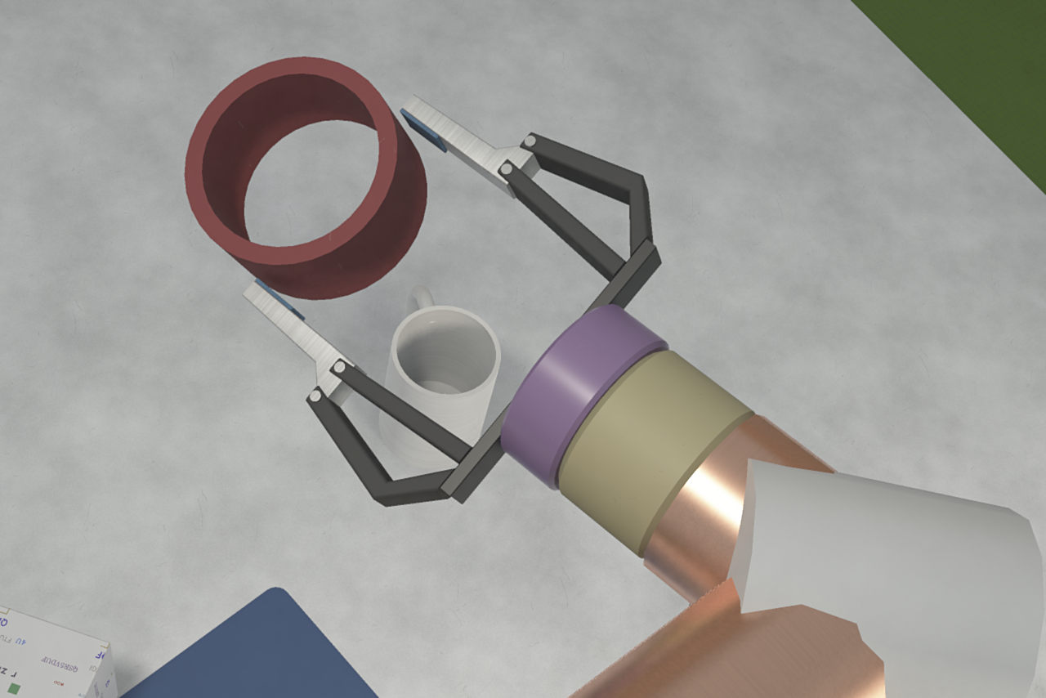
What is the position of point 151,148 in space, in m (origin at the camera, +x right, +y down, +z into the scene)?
(-0.258, -0.139, 1.095)

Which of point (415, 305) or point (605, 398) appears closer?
point (605, 398)

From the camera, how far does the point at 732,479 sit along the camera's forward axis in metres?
0.56

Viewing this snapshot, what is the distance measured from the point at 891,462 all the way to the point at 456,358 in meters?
0.30

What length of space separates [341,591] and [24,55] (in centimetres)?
46.7

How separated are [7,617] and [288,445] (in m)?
0.22

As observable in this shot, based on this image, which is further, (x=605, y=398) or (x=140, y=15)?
(x=140, y=15)

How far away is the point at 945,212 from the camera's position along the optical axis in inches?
46.54

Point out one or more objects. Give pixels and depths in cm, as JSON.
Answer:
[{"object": "mug", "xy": [440, 366], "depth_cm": 101.0}]

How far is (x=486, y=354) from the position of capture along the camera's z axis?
38.06 inches

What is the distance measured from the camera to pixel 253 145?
690 mm

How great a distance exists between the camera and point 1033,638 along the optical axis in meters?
0.53

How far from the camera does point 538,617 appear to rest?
95.3 cm

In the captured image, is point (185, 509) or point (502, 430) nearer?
point (502, 430)

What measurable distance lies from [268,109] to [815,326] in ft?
1.76

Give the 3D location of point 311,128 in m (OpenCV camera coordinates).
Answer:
(-0.151, -0.157, 1.127)

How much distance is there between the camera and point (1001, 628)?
0.53 m

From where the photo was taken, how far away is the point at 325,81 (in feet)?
2.15
